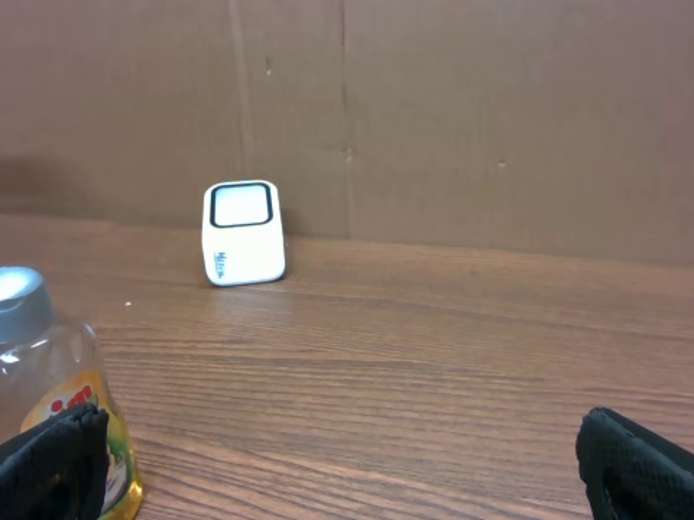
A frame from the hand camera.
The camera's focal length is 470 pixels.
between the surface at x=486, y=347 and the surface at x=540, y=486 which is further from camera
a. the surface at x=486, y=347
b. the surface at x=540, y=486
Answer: a.
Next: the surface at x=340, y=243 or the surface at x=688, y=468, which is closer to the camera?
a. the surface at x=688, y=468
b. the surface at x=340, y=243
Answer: a.
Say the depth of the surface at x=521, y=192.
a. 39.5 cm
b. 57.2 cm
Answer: b.
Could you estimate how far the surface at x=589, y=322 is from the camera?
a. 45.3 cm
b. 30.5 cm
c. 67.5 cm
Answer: a.
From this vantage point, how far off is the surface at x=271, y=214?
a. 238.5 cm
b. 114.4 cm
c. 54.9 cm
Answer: c.
